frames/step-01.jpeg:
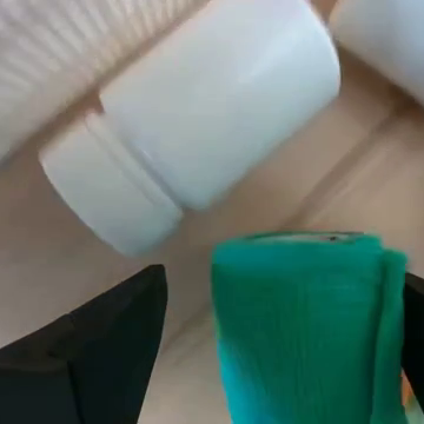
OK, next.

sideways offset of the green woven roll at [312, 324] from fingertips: right: 0.7 centimeters
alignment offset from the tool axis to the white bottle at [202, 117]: left: 1.9 centimeters, then up: 4.6 centimeters
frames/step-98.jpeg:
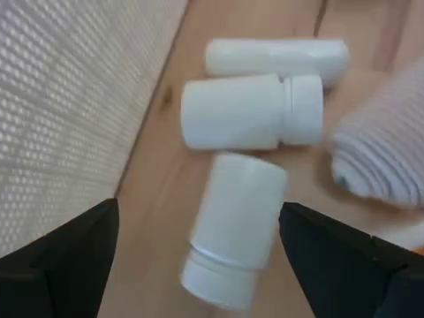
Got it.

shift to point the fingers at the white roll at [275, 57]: right: 4.7 centimeters, then up: 5.6 centimeters
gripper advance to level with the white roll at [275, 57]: 7.2 centimeters
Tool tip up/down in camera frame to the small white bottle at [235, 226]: down
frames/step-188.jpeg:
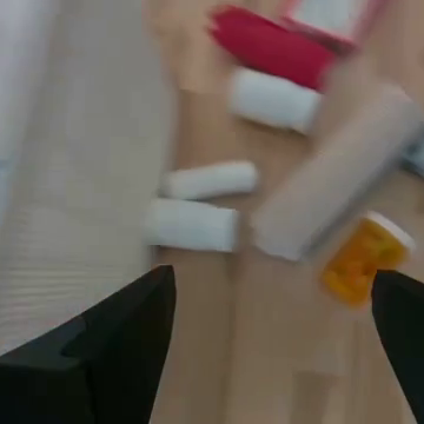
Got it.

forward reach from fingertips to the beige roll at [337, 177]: 18.9 centimeters
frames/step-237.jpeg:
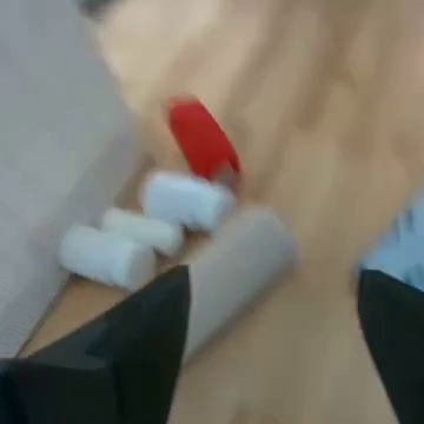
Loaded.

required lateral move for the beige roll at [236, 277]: left
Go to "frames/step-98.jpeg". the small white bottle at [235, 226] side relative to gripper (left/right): right
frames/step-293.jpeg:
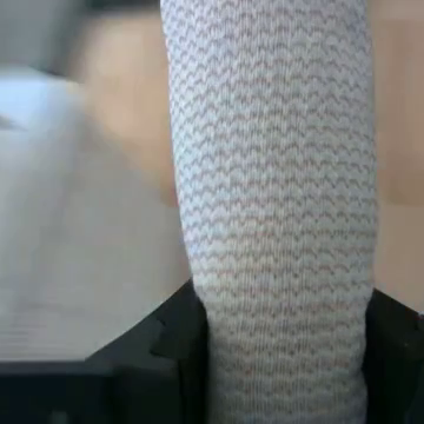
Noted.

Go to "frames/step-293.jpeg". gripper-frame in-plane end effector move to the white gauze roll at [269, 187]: left: 0.4 centimeters, then up: 3.6 centimeters
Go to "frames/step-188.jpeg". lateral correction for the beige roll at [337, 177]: right
